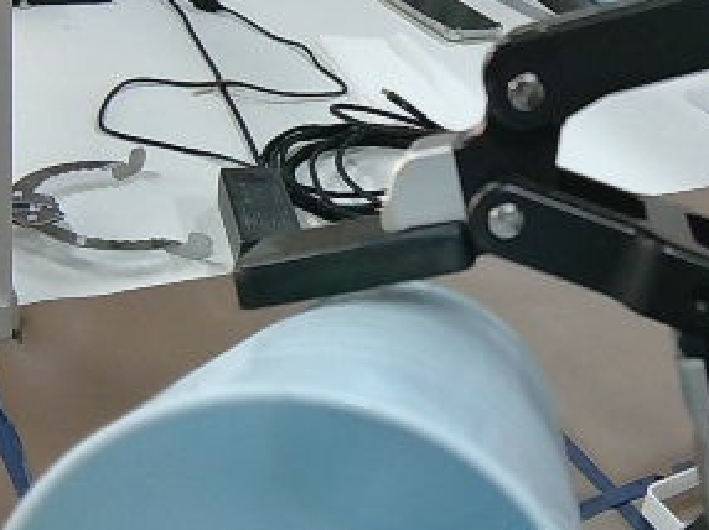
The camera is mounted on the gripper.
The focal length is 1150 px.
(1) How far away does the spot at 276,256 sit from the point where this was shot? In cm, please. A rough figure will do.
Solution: 18 cm.
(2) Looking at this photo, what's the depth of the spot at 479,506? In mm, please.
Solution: 200 mm.
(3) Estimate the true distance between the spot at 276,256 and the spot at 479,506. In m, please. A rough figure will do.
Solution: 0.06 m.
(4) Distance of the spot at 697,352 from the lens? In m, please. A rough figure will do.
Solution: 0.17 m.
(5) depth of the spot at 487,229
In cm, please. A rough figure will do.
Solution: 17 cm.
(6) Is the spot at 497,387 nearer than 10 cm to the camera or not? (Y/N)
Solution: N.
